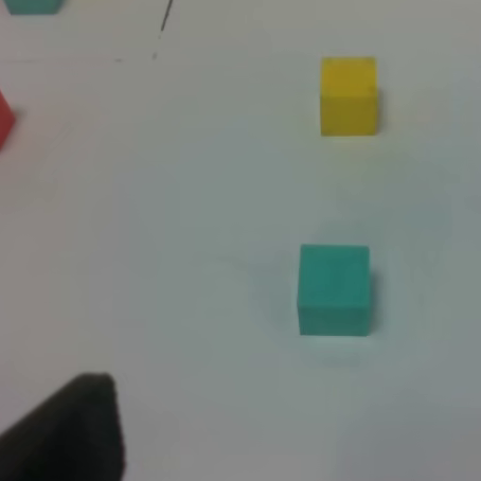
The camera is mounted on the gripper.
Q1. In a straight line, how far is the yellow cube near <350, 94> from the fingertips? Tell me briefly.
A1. Approximately 0.350 m.

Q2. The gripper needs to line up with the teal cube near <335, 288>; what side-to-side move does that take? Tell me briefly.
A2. It comes to 0.014 m right.

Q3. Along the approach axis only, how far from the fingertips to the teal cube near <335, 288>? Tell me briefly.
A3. About 0.220 m.

